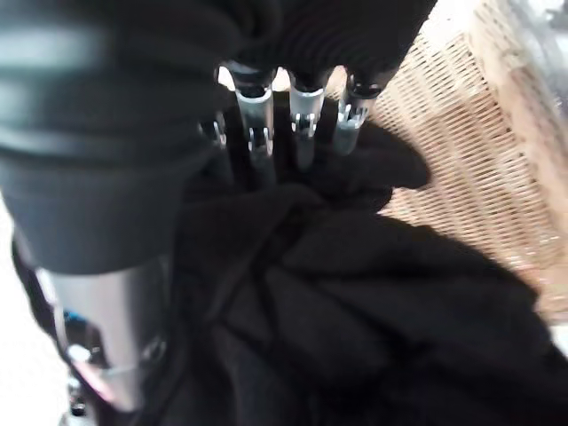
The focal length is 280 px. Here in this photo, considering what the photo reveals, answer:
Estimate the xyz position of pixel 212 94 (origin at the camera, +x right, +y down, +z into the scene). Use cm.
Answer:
(-1.2, -2.8, 6.0)

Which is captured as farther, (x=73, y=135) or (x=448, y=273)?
(x=448, y=273)

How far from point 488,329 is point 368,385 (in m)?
0.046

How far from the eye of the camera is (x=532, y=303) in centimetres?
10.3

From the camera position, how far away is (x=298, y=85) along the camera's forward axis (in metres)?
0.122

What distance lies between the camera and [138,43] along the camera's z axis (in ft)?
0.147

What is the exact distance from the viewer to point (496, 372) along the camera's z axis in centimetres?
9.5

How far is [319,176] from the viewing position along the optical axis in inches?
7.16

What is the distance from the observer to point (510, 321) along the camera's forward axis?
9.8 centimetres

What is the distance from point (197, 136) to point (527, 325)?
12.4 cm

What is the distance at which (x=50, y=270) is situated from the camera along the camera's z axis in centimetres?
6.6

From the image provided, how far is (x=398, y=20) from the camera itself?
0.233 ft

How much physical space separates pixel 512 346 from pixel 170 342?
0.120m

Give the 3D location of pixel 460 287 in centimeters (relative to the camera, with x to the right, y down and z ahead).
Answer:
(7.2, 2.3, 10.6)

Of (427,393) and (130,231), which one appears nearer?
(130,231)

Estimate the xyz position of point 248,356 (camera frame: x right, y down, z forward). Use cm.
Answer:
(-0.8, 5.0, 10.8)

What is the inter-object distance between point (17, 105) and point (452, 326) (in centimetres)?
13.1

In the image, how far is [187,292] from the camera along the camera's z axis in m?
0.118

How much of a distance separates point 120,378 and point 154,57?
0.090 m

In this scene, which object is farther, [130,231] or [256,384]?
[256,384]

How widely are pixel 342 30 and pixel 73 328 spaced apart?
4.06 inches
